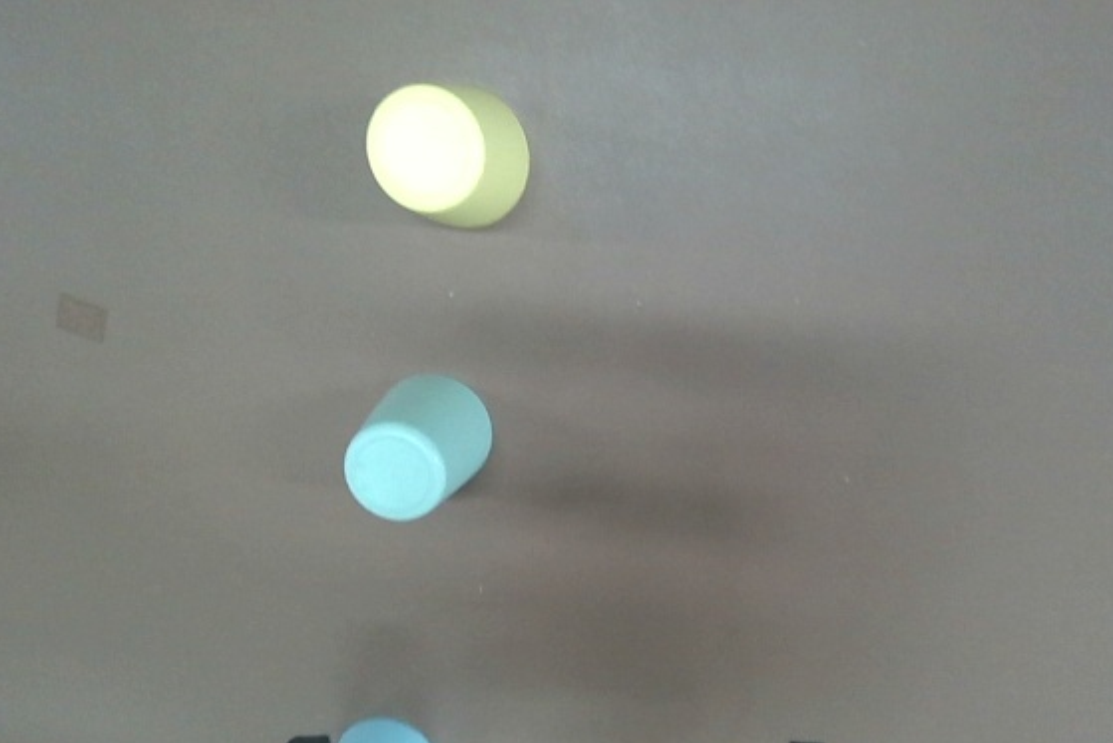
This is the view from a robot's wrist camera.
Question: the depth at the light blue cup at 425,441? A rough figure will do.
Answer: 41 centimeters.

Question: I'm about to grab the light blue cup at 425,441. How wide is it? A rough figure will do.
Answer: 6 centimeters.

